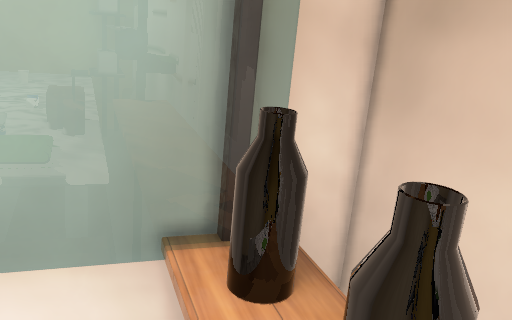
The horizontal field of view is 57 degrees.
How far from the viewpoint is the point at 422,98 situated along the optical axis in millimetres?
851

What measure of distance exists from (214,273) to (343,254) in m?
0.41

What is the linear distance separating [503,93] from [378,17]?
34.6cm

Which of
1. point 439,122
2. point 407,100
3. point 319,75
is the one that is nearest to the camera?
point 439,122

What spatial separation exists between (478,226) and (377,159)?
0.28m

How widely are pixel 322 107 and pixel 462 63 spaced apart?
291 millimetres

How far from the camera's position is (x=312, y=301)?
2.455 feet

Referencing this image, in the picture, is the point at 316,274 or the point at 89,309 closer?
the point at 316,274

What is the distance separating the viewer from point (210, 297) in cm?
73.2

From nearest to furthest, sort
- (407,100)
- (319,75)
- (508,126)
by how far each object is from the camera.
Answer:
(508,126) → (407,100) → (319,75)

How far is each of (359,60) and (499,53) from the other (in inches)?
12.39

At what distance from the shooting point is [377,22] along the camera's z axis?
3.142ft

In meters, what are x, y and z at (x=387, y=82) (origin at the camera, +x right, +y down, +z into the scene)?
(0.262, -0.154, 0.947)

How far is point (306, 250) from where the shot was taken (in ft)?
3.50

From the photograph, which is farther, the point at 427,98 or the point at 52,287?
the point at 52,287

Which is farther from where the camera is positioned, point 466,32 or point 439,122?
point 439,122

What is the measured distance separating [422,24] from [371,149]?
27.3 cm

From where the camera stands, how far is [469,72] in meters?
0.75

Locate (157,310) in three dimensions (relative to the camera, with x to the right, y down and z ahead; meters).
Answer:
(-0.204, 0.311, 0.984)

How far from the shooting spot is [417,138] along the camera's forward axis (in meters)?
0.86

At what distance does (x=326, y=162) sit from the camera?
3.332 ft

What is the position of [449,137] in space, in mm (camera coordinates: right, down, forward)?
(321, -37, 789)

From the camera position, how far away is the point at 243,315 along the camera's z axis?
0.70 metres
